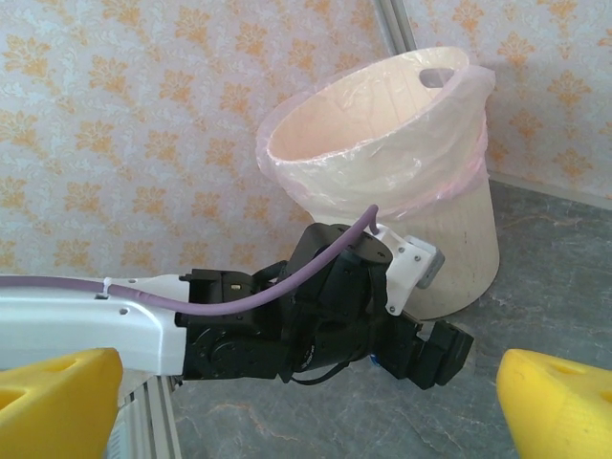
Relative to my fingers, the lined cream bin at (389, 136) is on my right.
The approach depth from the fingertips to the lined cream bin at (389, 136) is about 28.4 cm.
